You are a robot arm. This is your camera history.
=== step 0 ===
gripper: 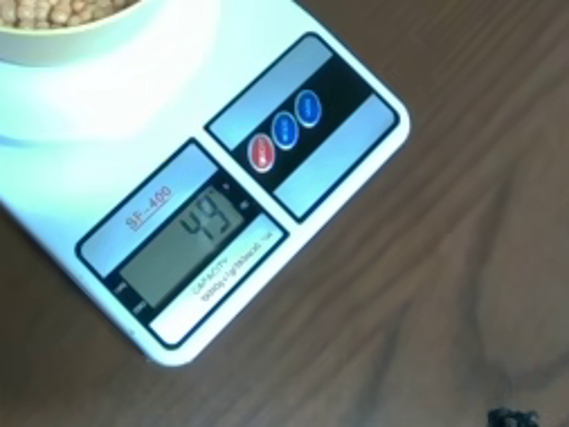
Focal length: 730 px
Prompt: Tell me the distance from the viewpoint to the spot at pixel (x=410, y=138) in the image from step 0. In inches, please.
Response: Roughly 13.3 inches.

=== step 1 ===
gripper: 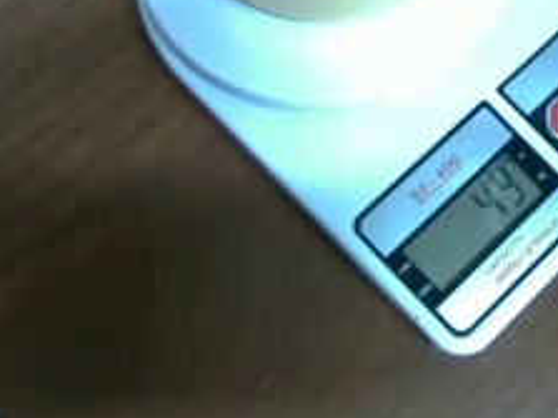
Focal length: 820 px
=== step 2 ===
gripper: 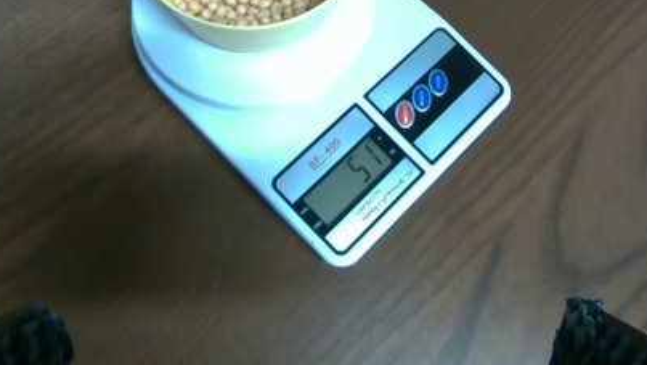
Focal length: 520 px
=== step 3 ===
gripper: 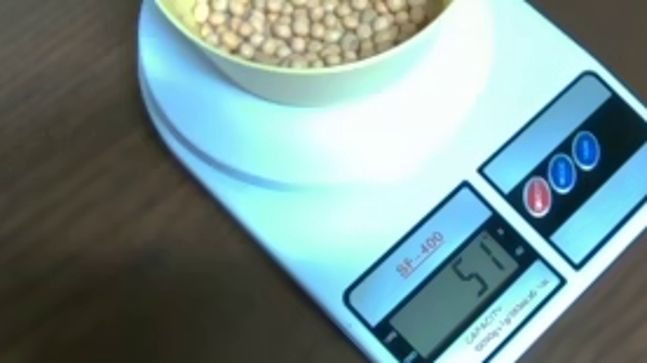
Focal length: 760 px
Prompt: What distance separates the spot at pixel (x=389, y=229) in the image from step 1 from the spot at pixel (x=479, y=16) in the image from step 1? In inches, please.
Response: About 3.4 inches apart.

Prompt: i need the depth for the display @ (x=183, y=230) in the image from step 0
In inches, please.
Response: Its depth is about 11.2 inches.

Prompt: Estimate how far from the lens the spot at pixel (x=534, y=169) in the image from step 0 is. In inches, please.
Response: Around 13.6 inches.

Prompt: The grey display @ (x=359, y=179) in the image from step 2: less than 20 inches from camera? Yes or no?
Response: Yes

